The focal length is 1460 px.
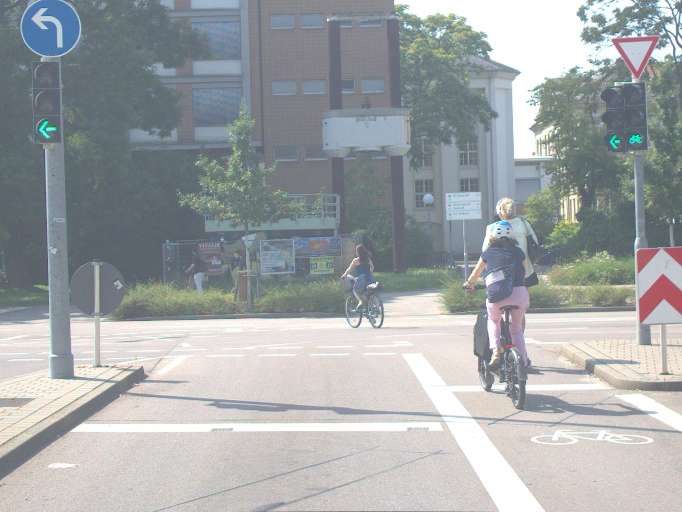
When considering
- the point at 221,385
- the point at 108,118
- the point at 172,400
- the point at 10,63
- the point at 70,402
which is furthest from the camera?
the point at 108,118

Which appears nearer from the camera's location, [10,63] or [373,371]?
[373,371]

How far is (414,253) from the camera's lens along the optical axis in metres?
59.1

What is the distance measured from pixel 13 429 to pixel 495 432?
3.66 metres

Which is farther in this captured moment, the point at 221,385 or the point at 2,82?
the point at 2,82

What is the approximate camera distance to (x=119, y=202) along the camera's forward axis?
54032 mm

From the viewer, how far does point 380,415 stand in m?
12.5

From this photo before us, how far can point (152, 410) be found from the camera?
13031 millimetres

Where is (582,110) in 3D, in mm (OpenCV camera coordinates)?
(12664, -7572, 76530)

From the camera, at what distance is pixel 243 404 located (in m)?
13.5

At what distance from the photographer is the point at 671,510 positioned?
8.21 m

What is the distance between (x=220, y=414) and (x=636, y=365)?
4861mm

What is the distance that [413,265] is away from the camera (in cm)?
5912

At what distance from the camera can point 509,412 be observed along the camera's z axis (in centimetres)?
1266

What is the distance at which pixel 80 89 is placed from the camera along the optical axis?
181 feet

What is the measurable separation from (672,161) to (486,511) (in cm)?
3290

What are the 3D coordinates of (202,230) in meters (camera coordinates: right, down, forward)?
(-5.76, -1.05, 60.85)

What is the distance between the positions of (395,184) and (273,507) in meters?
59.9

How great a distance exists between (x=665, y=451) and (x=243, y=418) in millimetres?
3715

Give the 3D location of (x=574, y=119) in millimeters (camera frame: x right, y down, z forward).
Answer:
(12766, -7394, 79705)

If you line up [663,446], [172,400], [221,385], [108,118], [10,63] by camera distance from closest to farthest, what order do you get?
[663,446] < [172,400] < [221,385] < [10,63] < [108,118]

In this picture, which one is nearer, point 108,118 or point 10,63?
point 10,63

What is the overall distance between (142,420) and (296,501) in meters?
4.18
